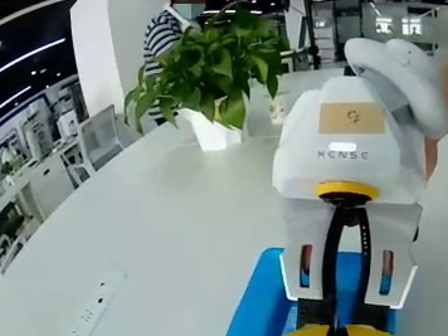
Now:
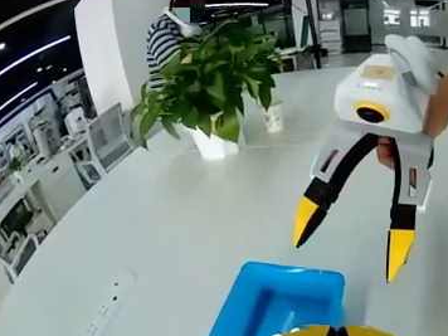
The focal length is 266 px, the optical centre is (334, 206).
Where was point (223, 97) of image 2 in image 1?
[231, 76]
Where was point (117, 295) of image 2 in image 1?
[103, 296]
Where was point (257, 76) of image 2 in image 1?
[266, 57]
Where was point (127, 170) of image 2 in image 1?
[121, 162]
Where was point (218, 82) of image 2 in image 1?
[225, 60]
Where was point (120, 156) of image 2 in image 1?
[112, 158]
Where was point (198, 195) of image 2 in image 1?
[198, 185]
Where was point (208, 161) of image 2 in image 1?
[208, 153]
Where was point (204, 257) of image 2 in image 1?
[207, 249]
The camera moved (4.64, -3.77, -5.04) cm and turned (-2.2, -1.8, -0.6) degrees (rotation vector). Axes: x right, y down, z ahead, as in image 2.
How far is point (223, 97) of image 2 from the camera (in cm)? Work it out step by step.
Same point in image 1: (231, 76)
Lens distortion: too large to triangulate
Depth ≈ 44.2 cm
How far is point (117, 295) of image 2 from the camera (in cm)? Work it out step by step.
Same point in image 1: (103, 296)
Lens distortion: too large to triangulate
Depth ≈ 31.7 cm
